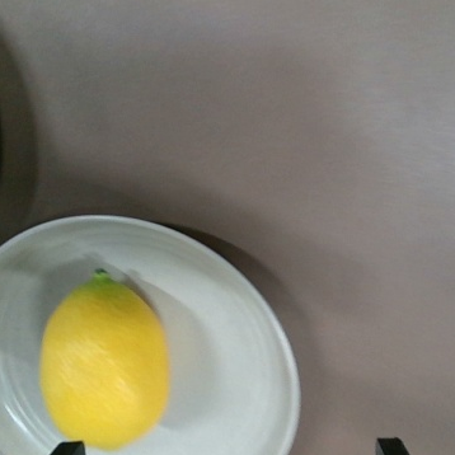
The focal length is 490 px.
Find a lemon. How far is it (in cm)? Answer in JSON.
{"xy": [104, 361], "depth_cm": 22.5}
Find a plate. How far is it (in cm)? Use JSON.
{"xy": [237, 378], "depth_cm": 27.0}
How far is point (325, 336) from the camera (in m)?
0.269
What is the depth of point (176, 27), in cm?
22.8
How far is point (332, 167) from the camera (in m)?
0.240
